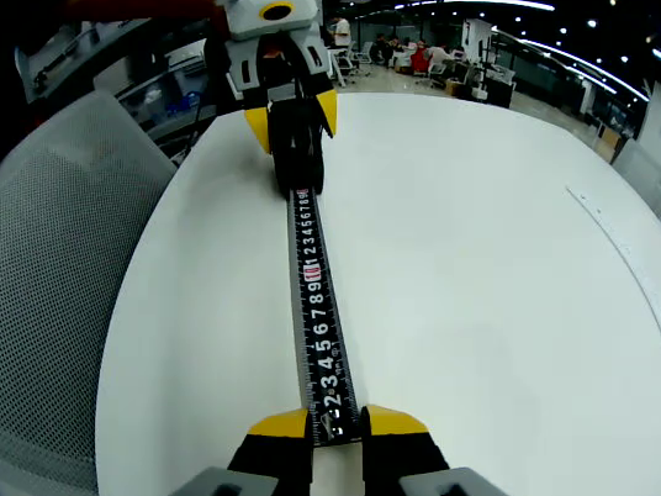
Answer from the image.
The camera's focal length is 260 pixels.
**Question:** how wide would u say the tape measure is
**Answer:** 24 millimetres, roughly.

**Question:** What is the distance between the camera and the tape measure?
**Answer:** 128 millimetres or so.

